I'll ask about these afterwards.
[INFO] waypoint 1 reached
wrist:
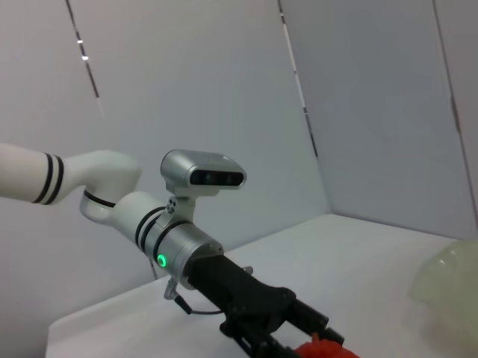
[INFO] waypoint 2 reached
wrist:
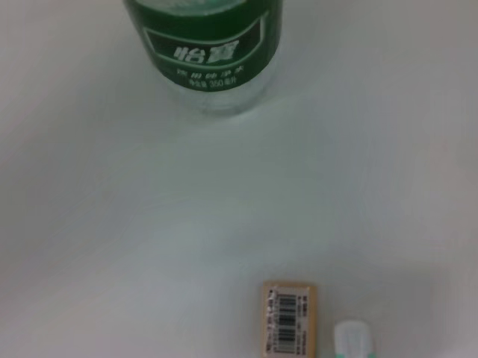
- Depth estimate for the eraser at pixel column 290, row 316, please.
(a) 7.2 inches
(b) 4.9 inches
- (a) 7.2 inches
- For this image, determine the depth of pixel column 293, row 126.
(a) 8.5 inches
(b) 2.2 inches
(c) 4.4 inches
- (a) 8.5 inches
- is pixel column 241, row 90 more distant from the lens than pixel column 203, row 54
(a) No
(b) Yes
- (b) Yes
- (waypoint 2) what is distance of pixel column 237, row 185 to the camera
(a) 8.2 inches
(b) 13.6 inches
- (a) 8.2 inches
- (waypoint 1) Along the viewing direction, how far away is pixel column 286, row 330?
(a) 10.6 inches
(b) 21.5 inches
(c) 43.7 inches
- (b) 21.5 inches
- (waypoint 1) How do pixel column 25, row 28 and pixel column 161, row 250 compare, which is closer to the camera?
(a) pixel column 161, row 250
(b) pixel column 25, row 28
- (a) pixel column 161, row 250
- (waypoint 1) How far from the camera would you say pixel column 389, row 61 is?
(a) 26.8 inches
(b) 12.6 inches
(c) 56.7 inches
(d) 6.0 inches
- (a) 26.8 inches
